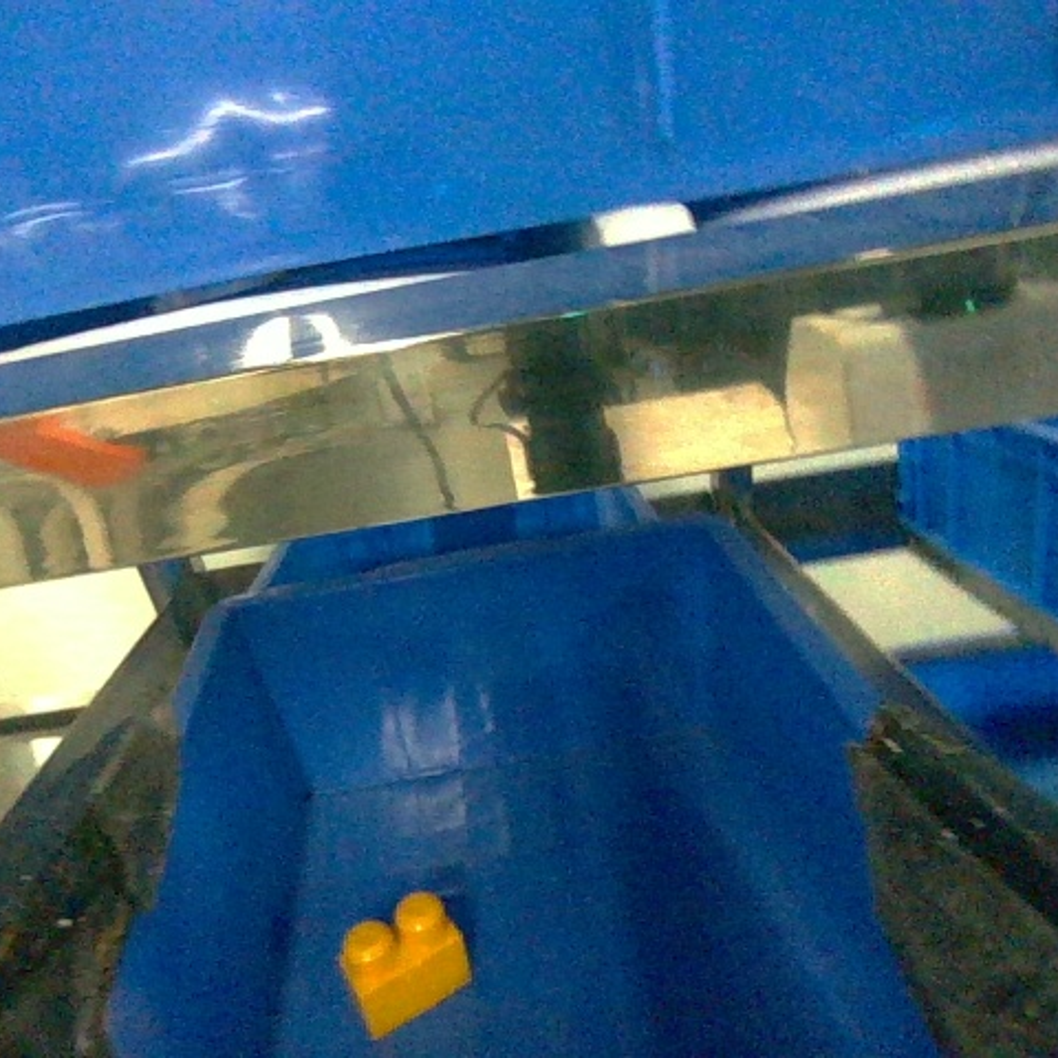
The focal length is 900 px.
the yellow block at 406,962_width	6.6 centimeters
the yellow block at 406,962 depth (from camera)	47.1 centimeters
